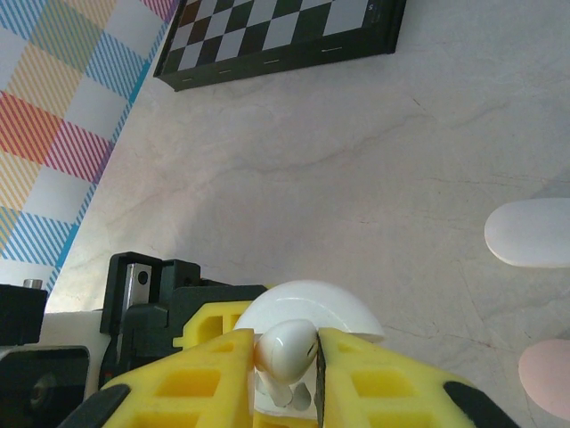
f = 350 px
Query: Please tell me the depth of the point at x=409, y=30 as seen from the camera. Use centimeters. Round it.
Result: 33 cm.
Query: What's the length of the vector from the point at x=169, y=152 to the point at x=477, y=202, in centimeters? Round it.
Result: 41 cm.
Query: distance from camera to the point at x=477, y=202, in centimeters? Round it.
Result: 25 cm.
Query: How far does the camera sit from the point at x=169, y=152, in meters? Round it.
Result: 0.51 m.
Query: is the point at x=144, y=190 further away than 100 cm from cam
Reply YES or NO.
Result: NO.
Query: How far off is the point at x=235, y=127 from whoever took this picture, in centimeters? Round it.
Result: 44 cm.
